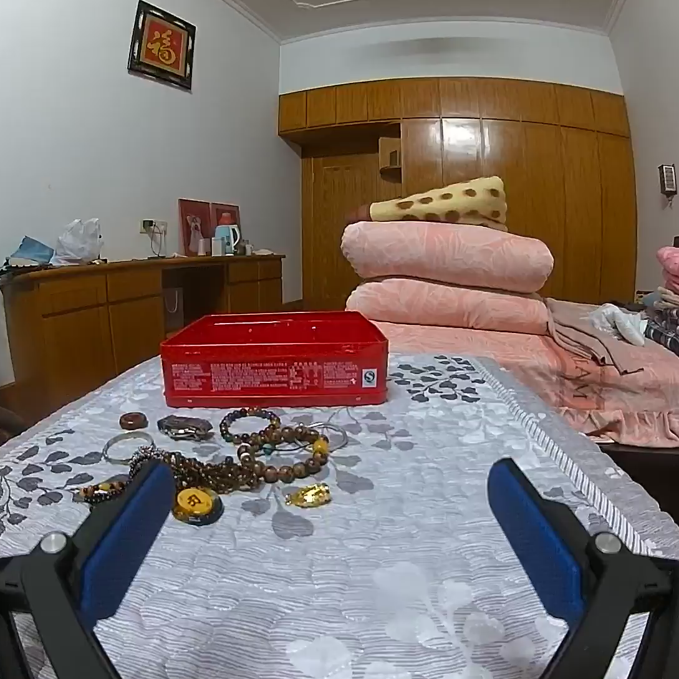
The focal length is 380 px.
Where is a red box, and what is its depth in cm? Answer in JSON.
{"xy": [328, 356], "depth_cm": 38.8}
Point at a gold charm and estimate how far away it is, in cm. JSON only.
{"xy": [314, 494], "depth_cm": 24.1}
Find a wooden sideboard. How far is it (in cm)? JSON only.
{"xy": [81, 326], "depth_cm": 145.1}
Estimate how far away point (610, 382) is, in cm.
74.4
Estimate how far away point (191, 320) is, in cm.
236.2
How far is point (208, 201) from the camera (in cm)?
276.4
